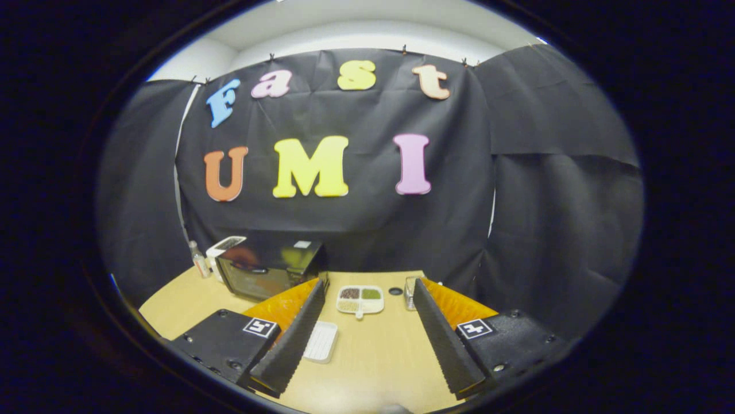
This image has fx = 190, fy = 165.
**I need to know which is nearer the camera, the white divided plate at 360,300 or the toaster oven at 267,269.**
the toaster oven

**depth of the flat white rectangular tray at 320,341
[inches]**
around 13.7 in

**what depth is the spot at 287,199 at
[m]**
around 0.788 m

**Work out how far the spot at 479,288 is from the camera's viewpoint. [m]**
around 0.803 m

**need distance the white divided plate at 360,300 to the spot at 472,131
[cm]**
around 99.0 cm

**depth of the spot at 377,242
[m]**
around 0.843 m

